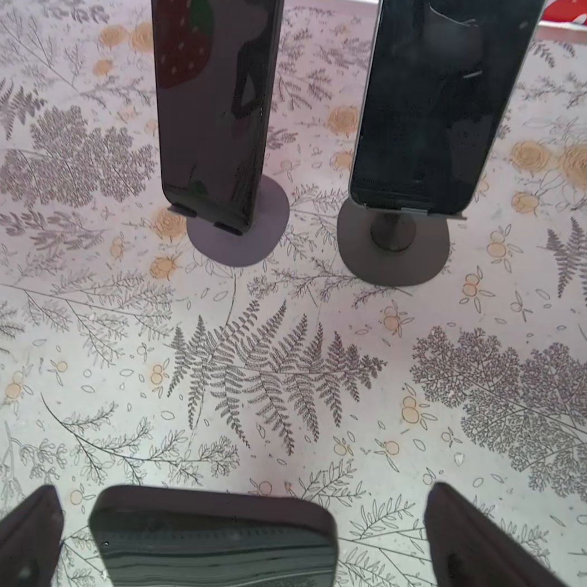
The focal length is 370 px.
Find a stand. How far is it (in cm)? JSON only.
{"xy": [392, 245], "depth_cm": 28.3}
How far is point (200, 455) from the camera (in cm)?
26.3
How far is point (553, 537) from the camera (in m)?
0.22
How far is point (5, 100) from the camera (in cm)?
38.7
